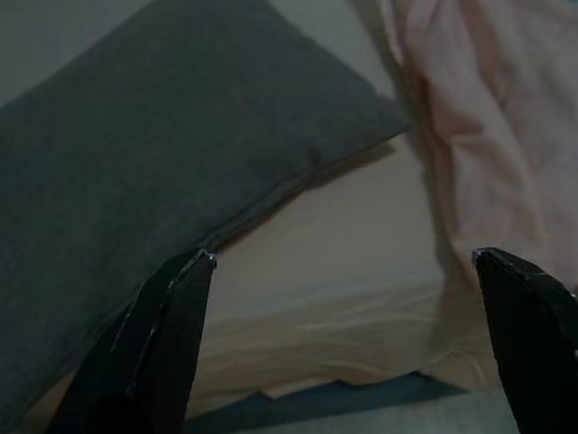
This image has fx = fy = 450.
[request] What depth would a depth sensor at the camera report for the spot at pixel 500,268? No need to be exact. Say it as you would aloud.
[reply] Four inches
[request] depth of the spot at pixel 576,60
No need to be exact. Say it as you would aloud.
[reply] Thirteen inches
[request] Checking: how far is the spot at pixel 207,394 from my camera right now? No need to be exact. Say it as you would aloud.
[reply] Twenty-one inches
